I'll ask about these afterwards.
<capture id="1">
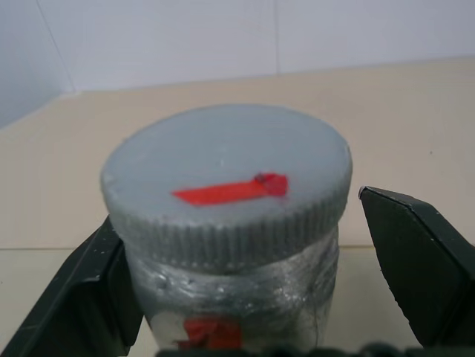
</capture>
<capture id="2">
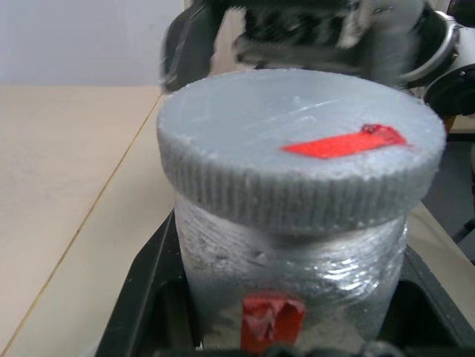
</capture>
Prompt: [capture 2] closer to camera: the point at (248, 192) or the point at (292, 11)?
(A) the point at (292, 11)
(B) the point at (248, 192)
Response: B

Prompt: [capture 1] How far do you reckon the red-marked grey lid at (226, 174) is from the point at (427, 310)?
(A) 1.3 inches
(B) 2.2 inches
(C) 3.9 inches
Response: B

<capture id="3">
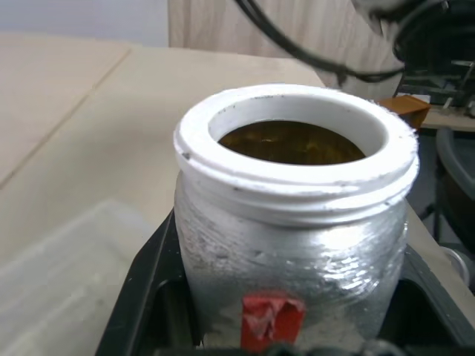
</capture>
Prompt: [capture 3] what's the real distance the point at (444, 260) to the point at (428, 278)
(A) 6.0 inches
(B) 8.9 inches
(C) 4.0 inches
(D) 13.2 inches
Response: B

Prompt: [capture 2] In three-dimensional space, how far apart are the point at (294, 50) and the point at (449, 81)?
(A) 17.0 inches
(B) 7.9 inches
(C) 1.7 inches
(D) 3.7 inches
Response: B

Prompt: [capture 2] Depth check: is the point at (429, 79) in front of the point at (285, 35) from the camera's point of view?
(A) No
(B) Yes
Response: A

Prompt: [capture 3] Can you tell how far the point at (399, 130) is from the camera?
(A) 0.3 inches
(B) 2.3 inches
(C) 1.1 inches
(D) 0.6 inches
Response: B

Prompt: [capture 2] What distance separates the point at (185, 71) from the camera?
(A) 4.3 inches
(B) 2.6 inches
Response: A

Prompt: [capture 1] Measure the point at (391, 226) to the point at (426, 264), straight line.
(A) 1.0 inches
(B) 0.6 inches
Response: B

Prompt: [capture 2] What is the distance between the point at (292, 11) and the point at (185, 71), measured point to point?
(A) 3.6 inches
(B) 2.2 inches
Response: B

